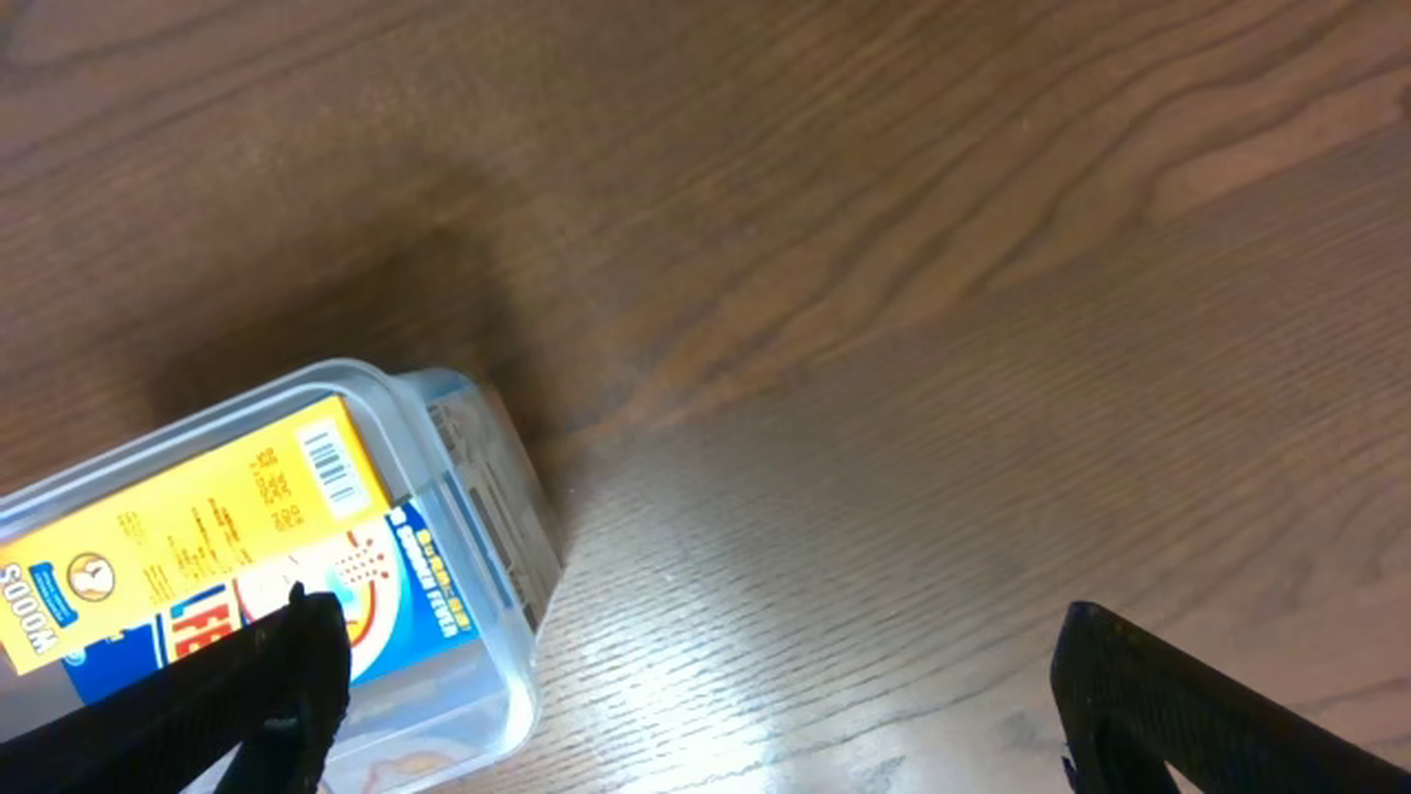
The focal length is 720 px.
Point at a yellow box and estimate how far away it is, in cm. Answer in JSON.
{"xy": [281, 486], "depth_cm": 21.5}
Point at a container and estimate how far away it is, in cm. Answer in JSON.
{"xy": [424, 442], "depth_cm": 21.7}
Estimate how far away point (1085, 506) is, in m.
0.303
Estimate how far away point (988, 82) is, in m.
0.280
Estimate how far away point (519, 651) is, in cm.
22.7
